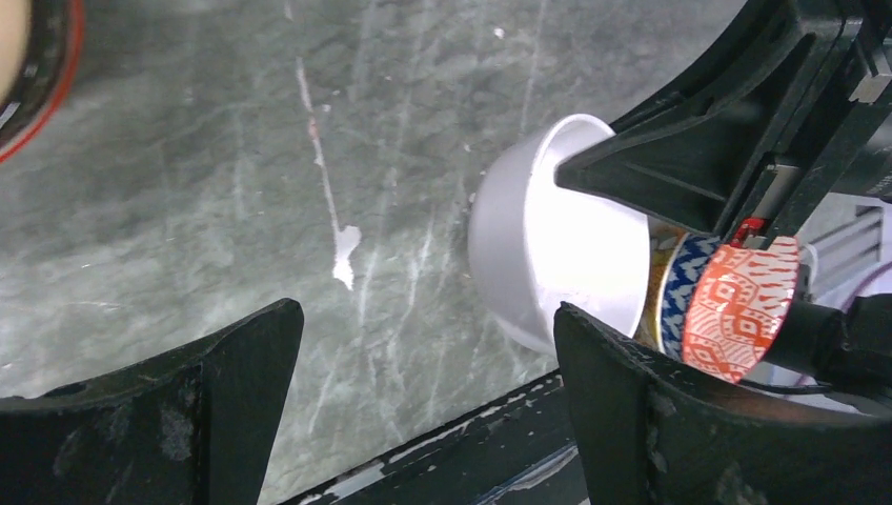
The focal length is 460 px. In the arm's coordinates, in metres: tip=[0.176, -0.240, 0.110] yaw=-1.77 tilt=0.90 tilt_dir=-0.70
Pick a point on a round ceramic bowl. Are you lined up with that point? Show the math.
Round ceramic bowl: at (559, 247)
Spot straight below the gripper: (333, 267)
Error right in the picture ≈ 0.107 m
Error up in the picture ≈ 0.009 m
Picture right, in the arm's axes = (cos(yaw), sin(yaw)) = (cos(-1.77), sin(-1.77)) = (-0.198, -0.980)
Picture up, in the arm's axes = (-sin(yaw), cos(yaw)) = (0.980, -0.198)
Move = error right * picture right + error up * picture up = 0.107 * (-0.198, -0.980) + 0.009 * (0.980, -0.198) = (-0.012, -0.107) m
Goal = tip + move = (0.176, -0.240) + (-0.012, -0.107) = (0.164, -0.347) m
Length of the move = sqrt((-0.012)^2 + (-0.107)^2) = 0.108 m
Lined up (within 0.02 m)? 0.108 >= 0.02, so no
